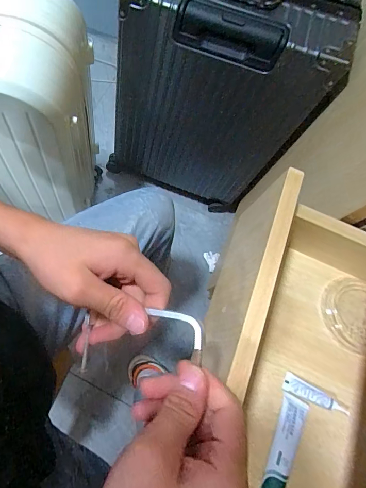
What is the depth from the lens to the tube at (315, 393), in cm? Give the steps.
Edge pixels: (283, 379), (347, 415)
Physical size parallel to the image plane ≈ 8.1 cm
Size in the image = sqrt((347 - 283)^2 + (415 - 379)^2) = 73 px
Focal length ≈ 330 px
Depth = focal length * physical size / size in the image = 330 * 8.1 / 73 = 36.6 cm
